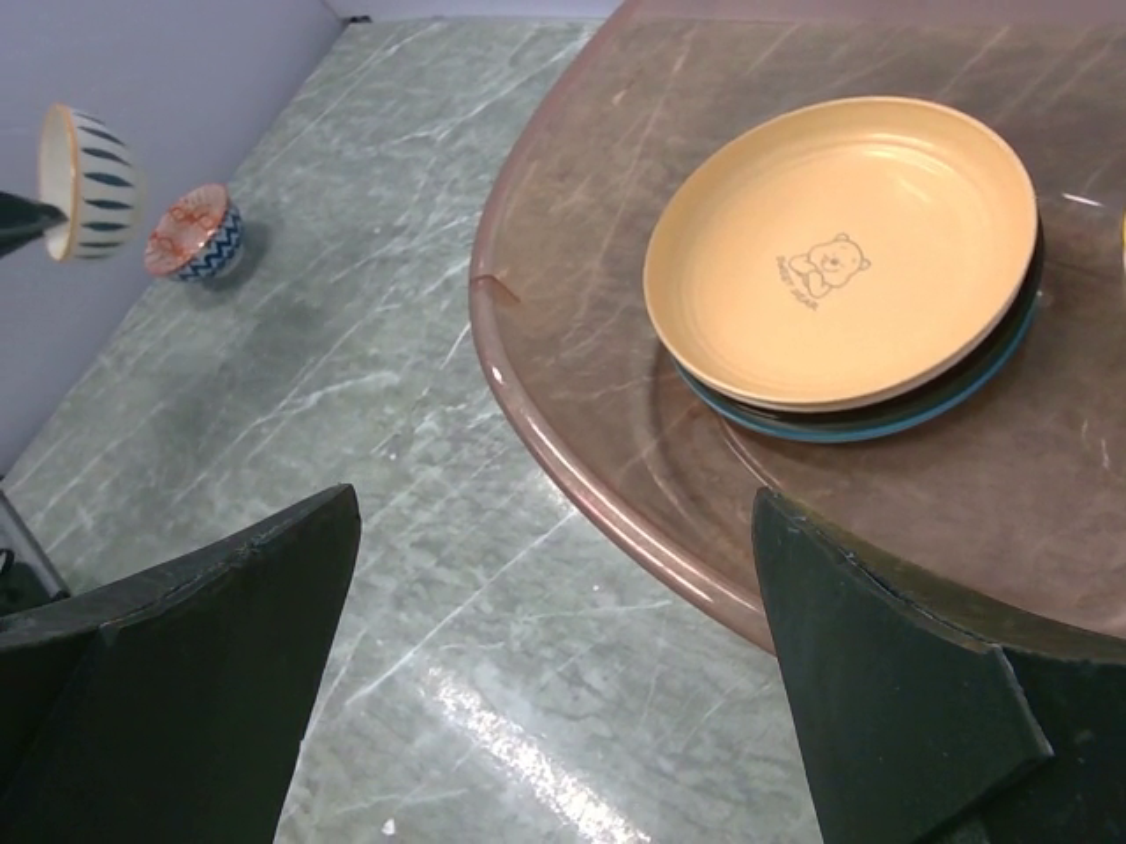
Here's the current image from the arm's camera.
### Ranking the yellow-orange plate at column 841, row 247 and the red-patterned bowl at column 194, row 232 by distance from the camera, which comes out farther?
the red-patterned bowl

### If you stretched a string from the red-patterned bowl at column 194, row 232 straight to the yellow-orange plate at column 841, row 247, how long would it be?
64.7 centimetres

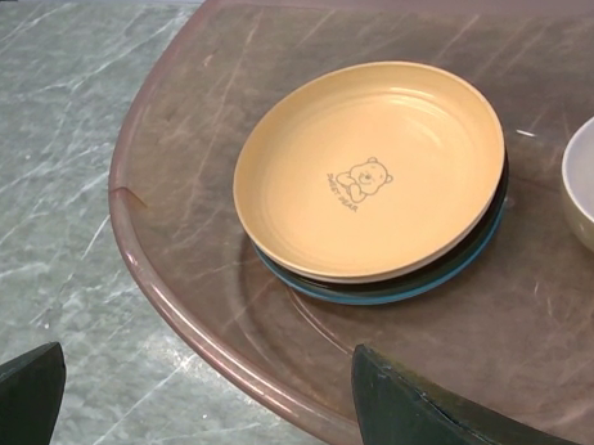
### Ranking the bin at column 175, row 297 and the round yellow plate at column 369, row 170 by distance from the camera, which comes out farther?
the round yellow plate

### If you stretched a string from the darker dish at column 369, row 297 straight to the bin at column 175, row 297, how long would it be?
16.6 centimetres

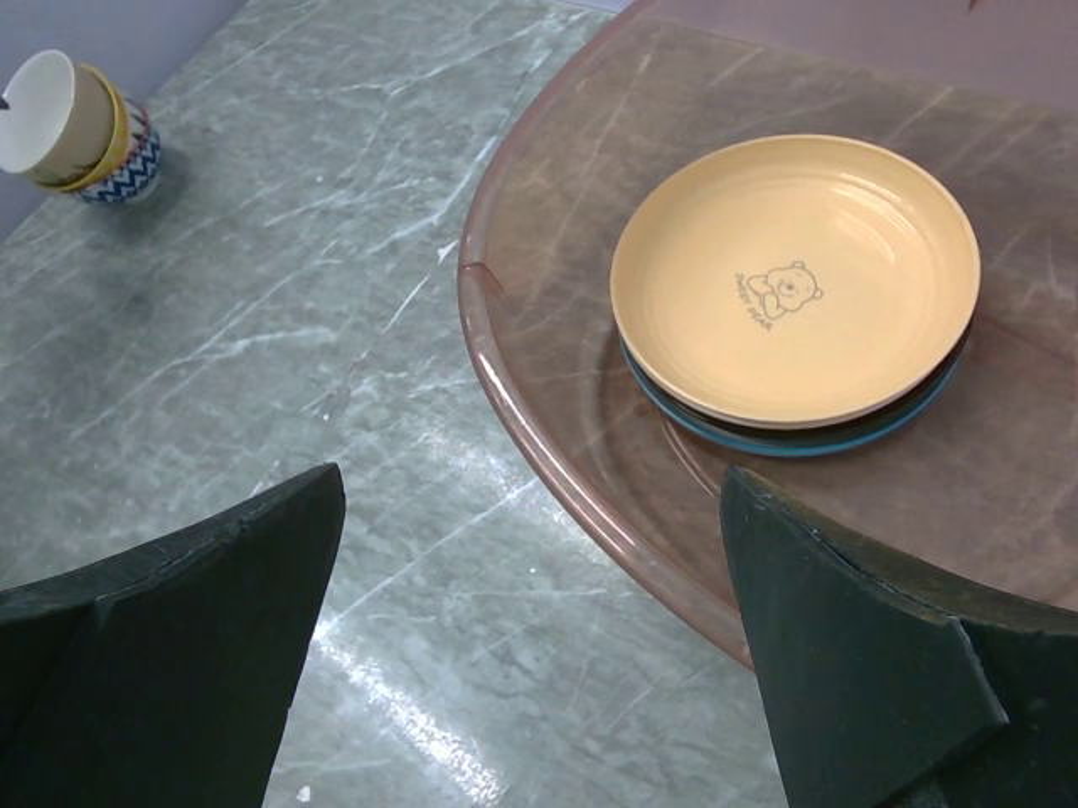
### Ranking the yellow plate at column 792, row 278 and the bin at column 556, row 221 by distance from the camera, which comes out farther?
the bin

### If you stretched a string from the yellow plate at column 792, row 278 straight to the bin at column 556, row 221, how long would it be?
19.6 centimetres

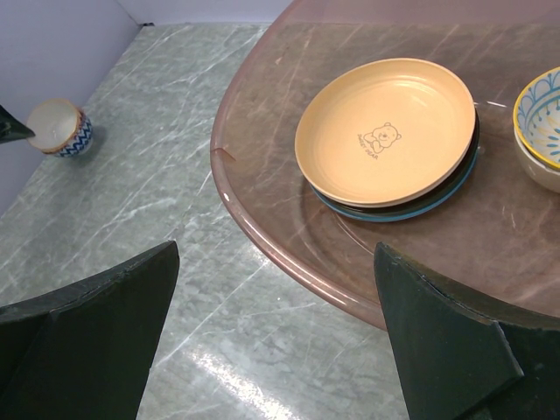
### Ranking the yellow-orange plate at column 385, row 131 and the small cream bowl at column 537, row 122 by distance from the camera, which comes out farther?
the yellow-orange plate

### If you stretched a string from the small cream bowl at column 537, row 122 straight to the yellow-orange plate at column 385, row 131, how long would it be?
14.8 centimetres

